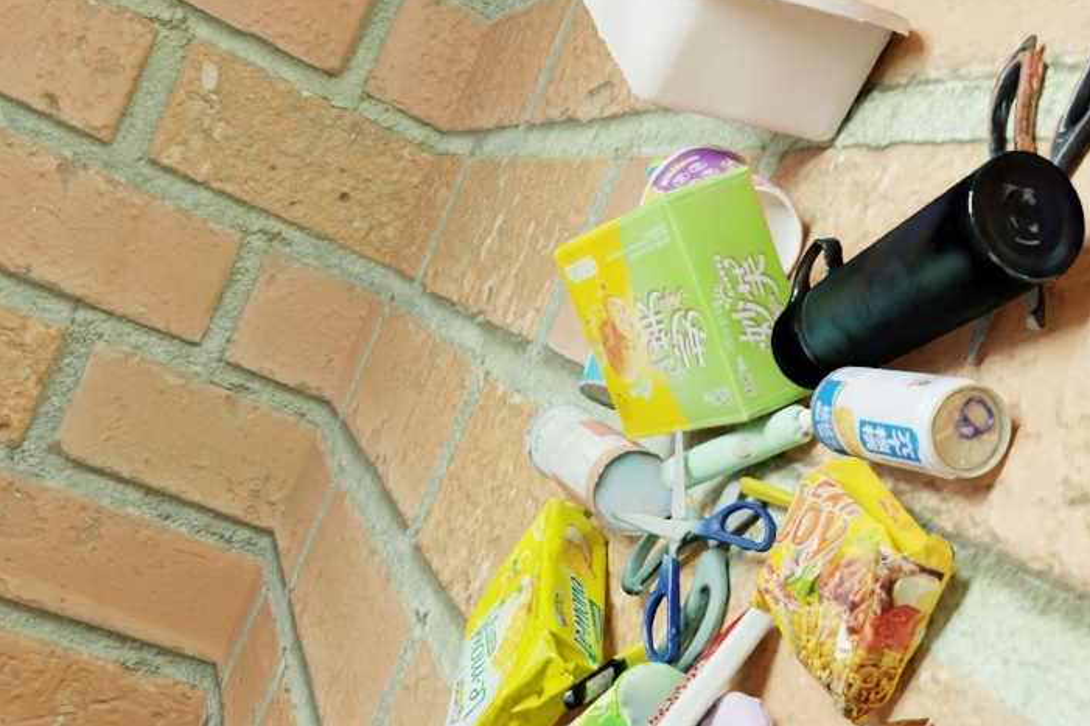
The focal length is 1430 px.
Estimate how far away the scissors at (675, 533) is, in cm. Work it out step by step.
Edges: (762, 503), (648, 660)
Real span across the line of sight ≈ 13.2 cm
Apparent span = sqrt((762 - 648)^2 + (660 - 503)^2) = 194 px
Distance = focal length * real span / apparent span = 1430 * 13.2 / 194 = 97.3 cm
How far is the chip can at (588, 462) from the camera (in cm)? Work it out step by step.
Edges: (534, 417), (665, 515)
Real span across the line of sight ≈ 13.6 cm
Apparent span = sqrt((665 - 534)^2 + (515 - 417)^2) = 164 px
Distance = focal length * real span / apparent span = 1430 * 13.6 / 164 = 118.6 cm
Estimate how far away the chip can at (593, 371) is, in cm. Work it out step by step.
Edges: (649, 166), (600, 405)
Real span across the line of sight ≈ 20.8 cm
Apparent span = sqrt((649 - 600)^2 + (405 - 166)^2) = 244 px
Distance = focal length * real span / apparent span = 1430 * 20.8 / 244 = 121.9 cm
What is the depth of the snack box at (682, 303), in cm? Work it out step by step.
Edges: (654, 196), (744, 424)
Real span across the line of sight ≈ 17.3 cm
Apparent span = sqrt((744 - 654)^2 + (424 - 196)^2) = 245 px
Distance = focal length * real span / apparent span = 1430 * 17.3 / 245 = 101.0 cm
